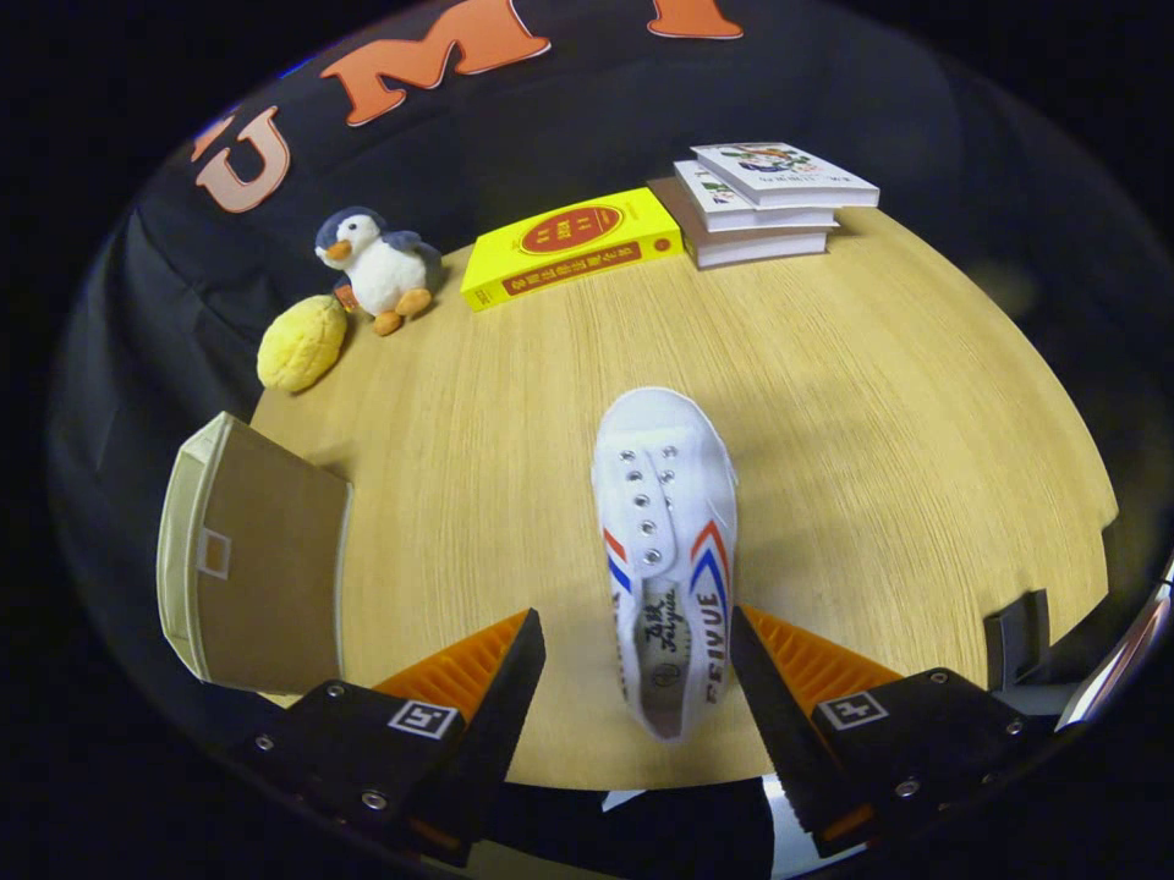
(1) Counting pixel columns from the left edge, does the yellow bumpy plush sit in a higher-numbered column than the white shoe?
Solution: no
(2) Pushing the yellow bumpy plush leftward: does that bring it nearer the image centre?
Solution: no
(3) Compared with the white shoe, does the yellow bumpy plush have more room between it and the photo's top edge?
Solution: no
